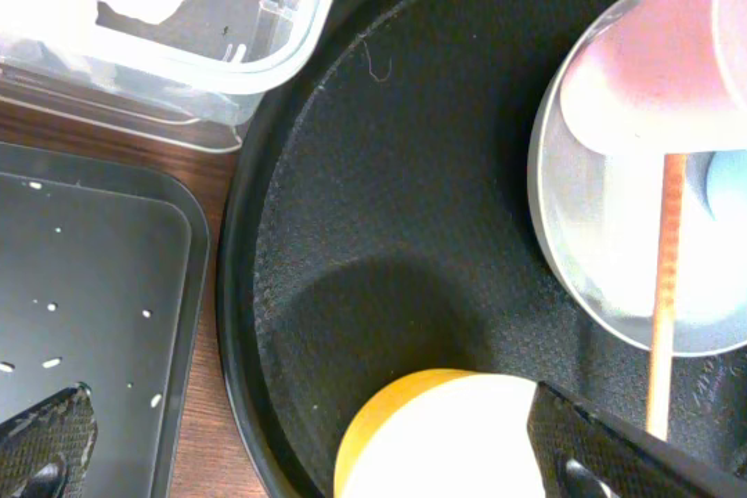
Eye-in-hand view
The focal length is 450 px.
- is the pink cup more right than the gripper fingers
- yes
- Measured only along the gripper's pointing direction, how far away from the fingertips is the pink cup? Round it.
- roughly 10 cm
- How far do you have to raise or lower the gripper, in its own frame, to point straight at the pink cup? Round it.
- 6 cm up
